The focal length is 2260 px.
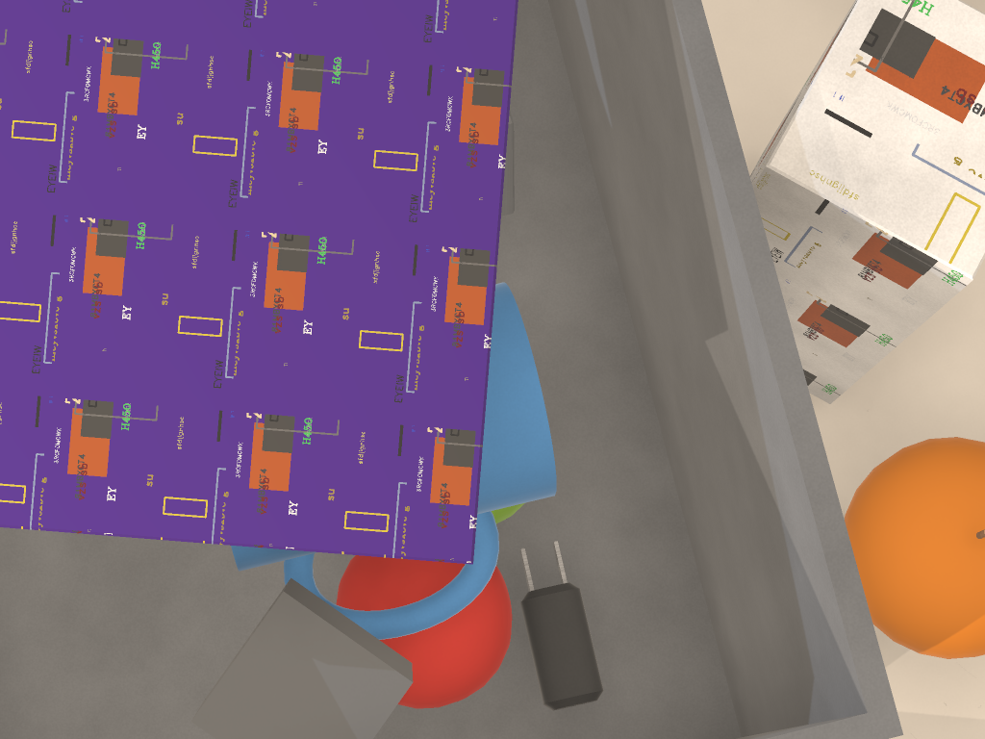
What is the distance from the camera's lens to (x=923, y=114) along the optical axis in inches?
26.82

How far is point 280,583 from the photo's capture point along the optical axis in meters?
0.852

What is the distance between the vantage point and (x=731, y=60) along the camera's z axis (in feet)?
2.968

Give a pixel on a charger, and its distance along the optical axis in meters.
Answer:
[560,641], 0.832 meters

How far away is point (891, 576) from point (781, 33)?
0.768ft

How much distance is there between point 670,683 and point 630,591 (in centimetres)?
3.8

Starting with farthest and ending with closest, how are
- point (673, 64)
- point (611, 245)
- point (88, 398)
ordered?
point (611, 245), point (673, 64), point (88, 398)

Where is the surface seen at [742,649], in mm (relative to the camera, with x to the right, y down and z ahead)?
(89, 100, 808)

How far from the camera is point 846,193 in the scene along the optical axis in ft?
2.215

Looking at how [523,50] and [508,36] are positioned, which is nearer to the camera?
[508,36]

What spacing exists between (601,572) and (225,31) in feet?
0.967

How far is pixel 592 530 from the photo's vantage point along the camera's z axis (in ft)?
2.829

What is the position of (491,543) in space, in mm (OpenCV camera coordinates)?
(0, 59, 763)

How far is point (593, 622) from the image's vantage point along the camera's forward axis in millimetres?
856

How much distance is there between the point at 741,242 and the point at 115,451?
0.628ft

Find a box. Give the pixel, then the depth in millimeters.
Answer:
(878, 184), 676 millimeters

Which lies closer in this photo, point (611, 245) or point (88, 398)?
point (88, 398)

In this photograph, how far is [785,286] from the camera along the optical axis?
0.772 m

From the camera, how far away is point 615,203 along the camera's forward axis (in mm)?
856
